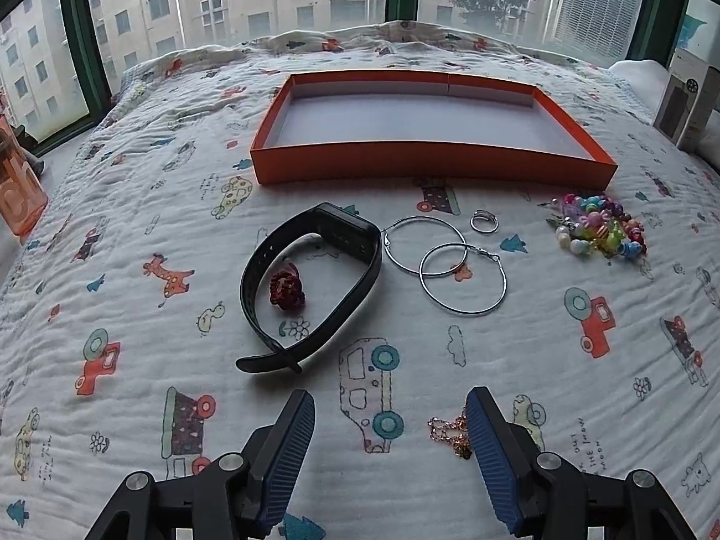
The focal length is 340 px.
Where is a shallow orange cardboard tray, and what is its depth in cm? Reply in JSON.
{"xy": [377, 122], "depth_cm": 29.1}
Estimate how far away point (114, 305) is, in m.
0.17
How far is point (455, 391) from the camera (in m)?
0.15
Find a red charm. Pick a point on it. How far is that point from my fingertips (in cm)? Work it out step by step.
Where the fingertips would meet: pixel (388, 394), depth ≈ 13.1 cm
Red charm: pixel (285, 287), depth ≈ 16.0 cm
Forward = object depth − fingertip depth = 16.0 − 13.1 = 2.9 cm
Right of the fingertips ≈ -5.0 cm
Down from the fingertips ≈ -4.4 cm
Distance = √(forward² + right² + down²) = √(2.9² + (-5.0)² + (-4.4)²) = 7.3 cm
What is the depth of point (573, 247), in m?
0.20
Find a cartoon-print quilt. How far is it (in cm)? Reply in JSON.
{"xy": [116, 335], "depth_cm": 15.4}
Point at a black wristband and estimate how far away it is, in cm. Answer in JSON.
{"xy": [353, 234], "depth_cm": 17.5}
